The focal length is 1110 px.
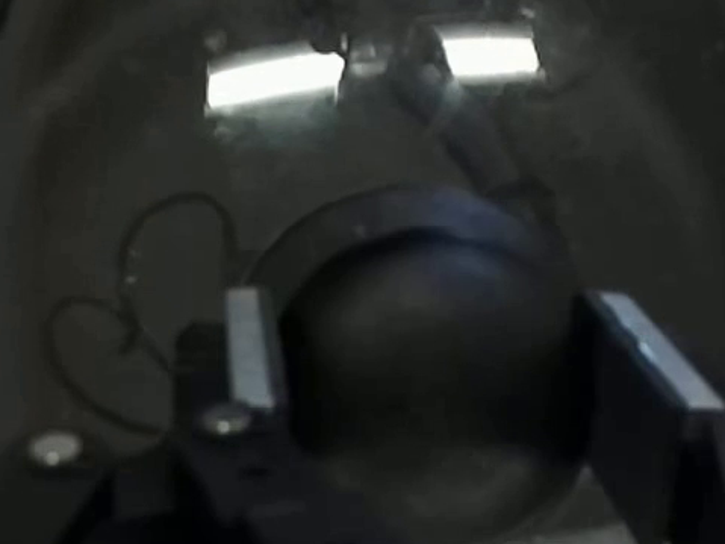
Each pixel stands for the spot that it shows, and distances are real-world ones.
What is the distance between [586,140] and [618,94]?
1.0cm

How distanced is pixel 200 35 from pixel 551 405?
9.1cm

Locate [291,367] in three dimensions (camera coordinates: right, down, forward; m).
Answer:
(-0.011, 0.014, 0.164)

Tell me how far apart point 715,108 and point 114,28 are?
0.372 ft

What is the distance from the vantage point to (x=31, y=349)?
20.7 cm

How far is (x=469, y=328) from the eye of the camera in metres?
0.16

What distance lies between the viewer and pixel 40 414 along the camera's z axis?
208 mm

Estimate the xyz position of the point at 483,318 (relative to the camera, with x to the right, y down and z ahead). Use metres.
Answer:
(0.017, 0.007, 0.165)

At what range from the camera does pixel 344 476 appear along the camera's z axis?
162 mm

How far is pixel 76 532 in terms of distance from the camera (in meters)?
0.10

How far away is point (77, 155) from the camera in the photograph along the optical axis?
0.669 feet

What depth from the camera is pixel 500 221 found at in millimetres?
175

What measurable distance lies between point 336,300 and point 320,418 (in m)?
0.02

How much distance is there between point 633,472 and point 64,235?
11.1 centimetres

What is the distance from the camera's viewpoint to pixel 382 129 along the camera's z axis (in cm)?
20.3

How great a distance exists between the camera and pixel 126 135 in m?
0.20

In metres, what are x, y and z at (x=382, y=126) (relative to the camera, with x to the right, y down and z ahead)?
(0.003, -0.027, 0.203)
